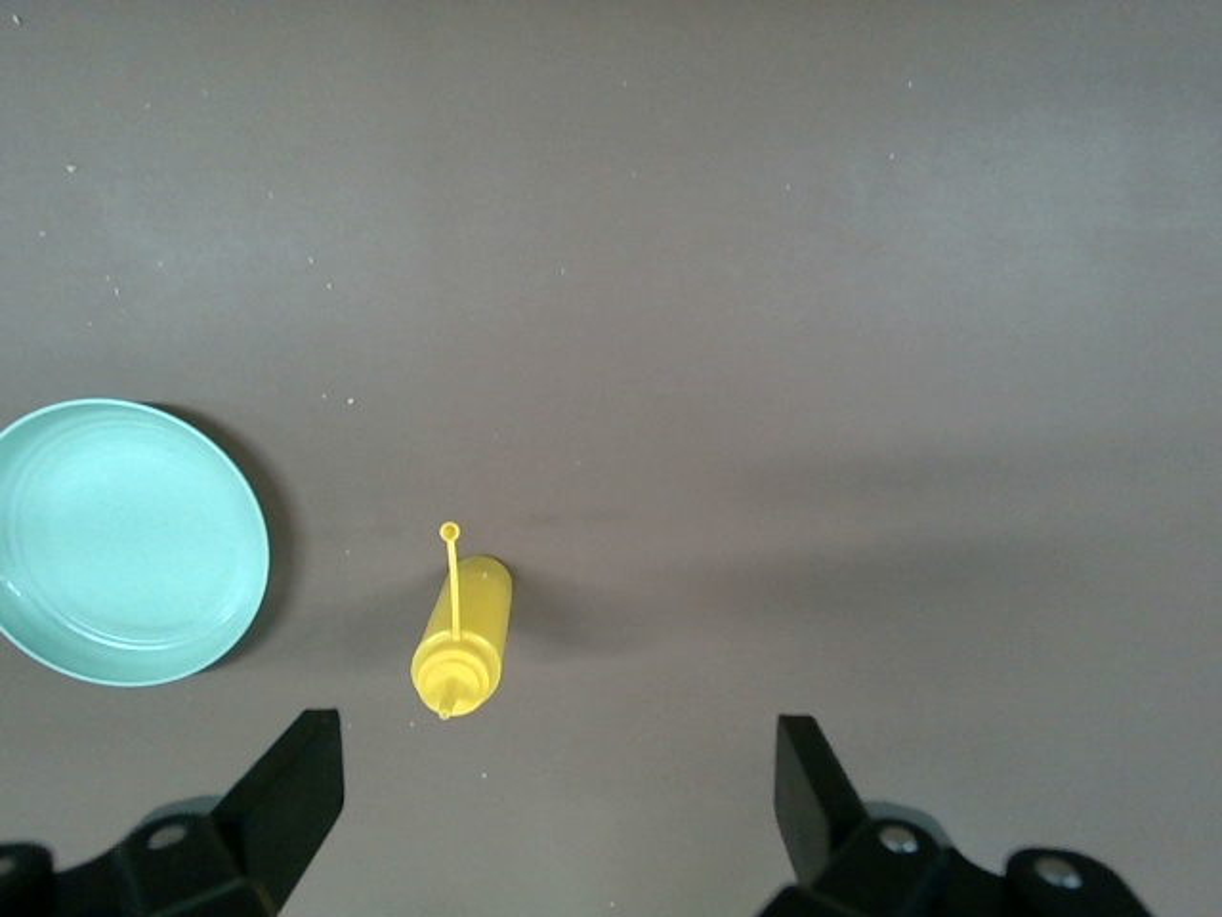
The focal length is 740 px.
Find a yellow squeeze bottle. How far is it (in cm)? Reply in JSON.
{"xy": [455, 663], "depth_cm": 38.2}
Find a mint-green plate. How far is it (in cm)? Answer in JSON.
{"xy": [134, 533], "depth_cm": 50.5}
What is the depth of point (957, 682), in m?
0.56
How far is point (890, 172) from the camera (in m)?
0.49
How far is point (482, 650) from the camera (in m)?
0.39
